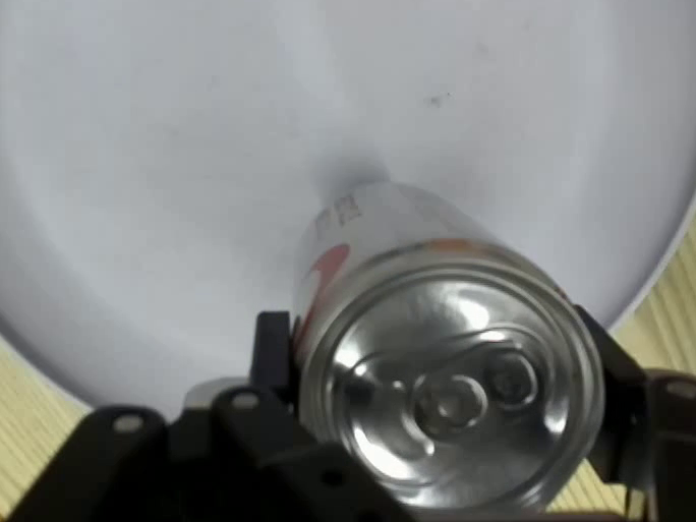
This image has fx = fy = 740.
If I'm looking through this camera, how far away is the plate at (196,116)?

about 245 millimeters

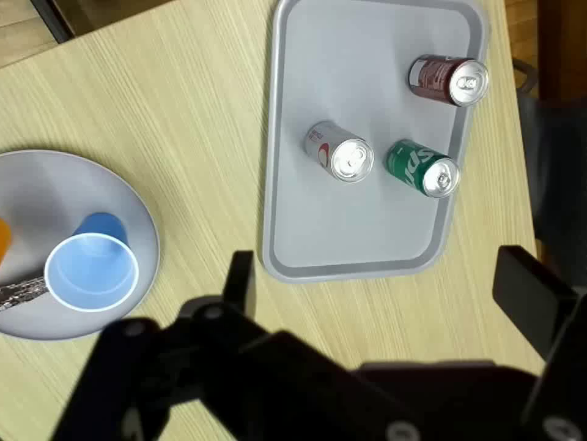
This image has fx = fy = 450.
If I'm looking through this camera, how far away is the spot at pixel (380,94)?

about 616 millimeters

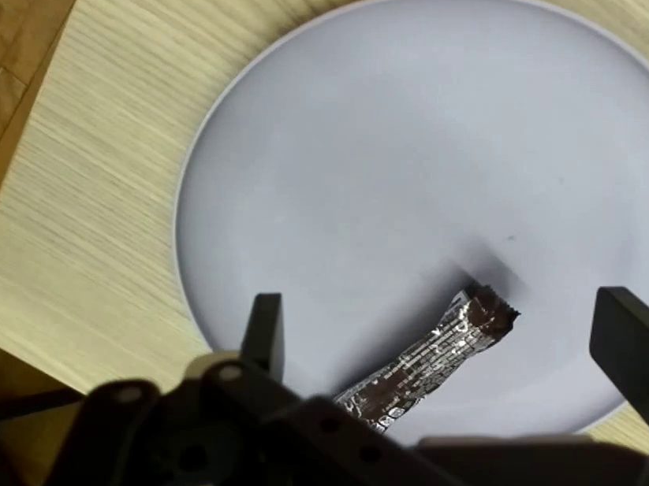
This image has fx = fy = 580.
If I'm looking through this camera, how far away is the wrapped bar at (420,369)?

about 299 millimeters

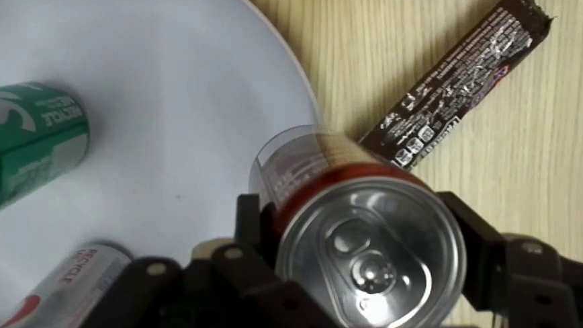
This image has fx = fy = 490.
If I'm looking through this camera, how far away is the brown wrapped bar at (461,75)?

about 263 millimeters

